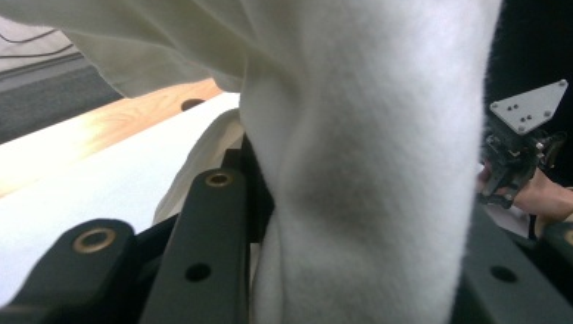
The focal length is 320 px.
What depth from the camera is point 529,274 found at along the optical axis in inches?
2.18

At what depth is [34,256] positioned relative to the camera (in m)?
0.276

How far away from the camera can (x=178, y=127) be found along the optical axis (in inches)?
17.48

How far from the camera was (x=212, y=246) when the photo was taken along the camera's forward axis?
0.197ft

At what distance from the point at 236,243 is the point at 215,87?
1.712ft

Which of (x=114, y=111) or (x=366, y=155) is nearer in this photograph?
(x=366, y=155)

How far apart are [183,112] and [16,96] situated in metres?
1.436

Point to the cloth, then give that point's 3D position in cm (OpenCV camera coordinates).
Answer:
[373,155], at (1.4, -0.1, 5.0)

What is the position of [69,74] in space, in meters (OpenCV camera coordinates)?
(-1.118, -0.453, 1.632)

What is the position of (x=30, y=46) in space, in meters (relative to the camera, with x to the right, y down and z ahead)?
(-1.260, -0.569, 1.553)

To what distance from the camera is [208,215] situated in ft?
0.223

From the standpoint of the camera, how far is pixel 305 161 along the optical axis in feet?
0.183

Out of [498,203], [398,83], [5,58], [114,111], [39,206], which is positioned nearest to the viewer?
[398,83]

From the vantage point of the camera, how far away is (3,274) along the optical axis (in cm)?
26.1

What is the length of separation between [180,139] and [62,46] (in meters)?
1.721

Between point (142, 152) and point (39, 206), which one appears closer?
point (39, 206)

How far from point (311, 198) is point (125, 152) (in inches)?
15.27

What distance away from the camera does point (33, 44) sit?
1566mm
